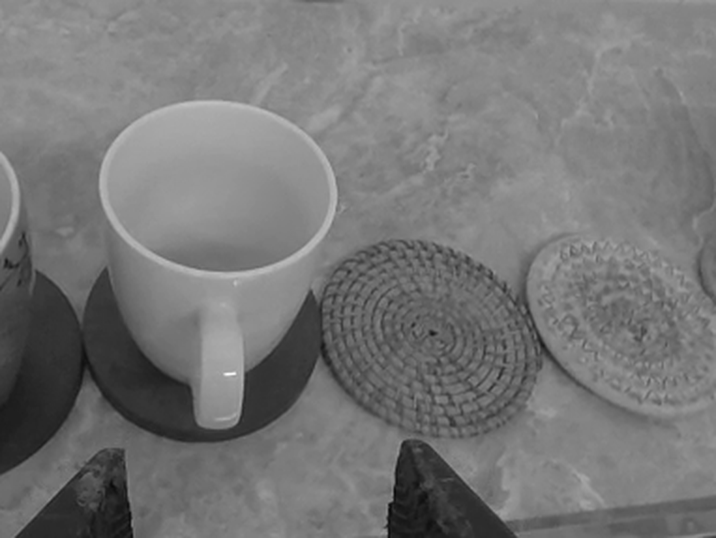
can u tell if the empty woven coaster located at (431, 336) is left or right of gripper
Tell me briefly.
Right, I think.

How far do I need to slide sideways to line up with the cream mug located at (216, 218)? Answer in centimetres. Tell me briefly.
About 1.7cm to the left, I think.

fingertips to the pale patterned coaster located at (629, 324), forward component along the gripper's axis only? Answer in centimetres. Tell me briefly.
23.4cm in the pointing direction.

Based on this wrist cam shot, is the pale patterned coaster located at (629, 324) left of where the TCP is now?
no

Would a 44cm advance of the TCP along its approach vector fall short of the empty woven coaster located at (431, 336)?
no

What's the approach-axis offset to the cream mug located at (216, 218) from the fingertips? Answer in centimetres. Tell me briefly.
The cream mug located at (216, 218) is 20.8cm ahead.

